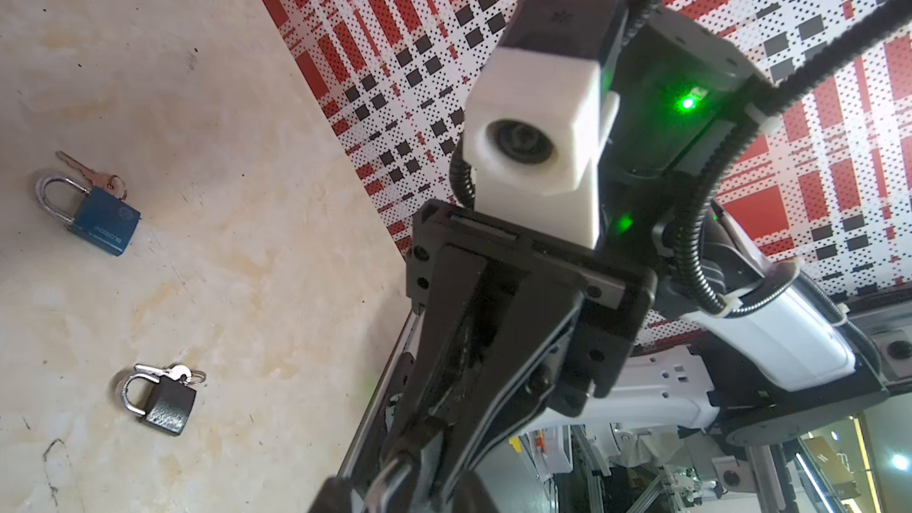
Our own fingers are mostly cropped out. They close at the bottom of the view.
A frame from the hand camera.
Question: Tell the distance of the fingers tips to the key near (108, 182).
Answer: 33.6 cm

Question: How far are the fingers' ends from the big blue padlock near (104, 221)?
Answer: 30.2 cm

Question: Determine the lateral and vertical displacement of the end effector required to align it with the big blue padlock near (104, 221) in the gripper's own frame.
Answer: 20.6 cm to the left / 2.6 cm down

